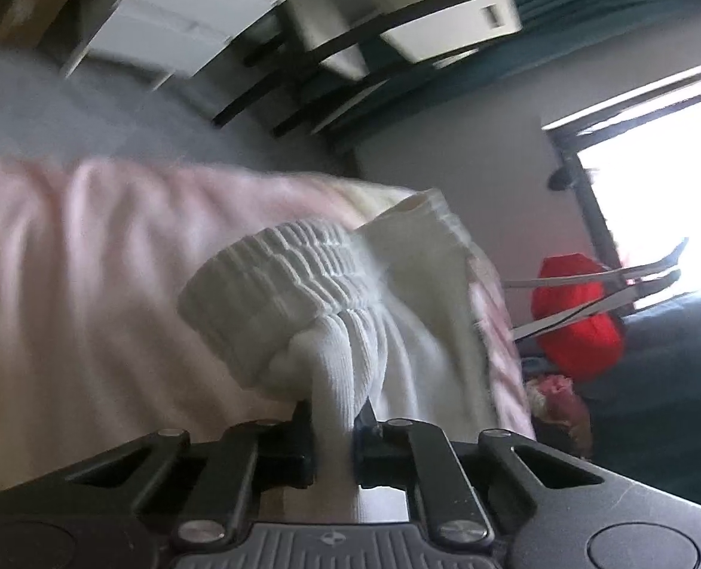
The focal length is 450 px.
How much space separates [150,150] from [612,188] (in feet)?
5.30

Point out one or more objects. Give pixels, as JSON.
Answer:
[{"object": "white garment", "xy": [331, 297]}]

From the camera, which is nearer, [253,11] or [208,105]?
[253,11]

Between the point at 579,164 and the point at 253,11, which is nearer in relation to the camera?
the point at 253,11

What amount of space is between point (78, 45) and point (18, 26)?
168 millimetres

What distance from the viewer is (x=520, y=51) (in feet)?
4.88

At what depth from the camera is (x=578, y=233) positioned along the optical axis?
5.178 ft

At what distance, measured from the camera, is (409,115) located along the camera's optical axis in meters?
1.74

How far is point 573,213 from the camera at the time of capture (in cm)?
157.7

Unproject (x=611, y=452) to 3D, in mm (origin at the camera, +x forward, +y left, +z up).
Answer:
(1480, -1044, -661)

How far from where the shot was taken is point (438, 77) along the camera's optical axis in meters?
1.64

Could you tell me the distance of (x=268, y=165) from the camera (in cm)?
147.9

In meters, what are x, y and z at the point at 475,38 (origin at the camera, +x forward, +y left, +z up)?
(1.183, -0.384, 0.749)

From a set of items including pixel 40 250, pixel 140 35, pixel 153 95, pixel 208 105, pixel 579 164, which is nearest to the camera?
pixel 40 250

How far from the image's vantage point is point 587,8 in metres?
1.32

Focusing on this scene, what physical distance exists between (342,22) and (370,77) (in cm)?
22.1

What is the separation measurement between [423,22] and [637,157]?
3.431 feet

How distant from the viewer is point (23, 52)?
0.75m
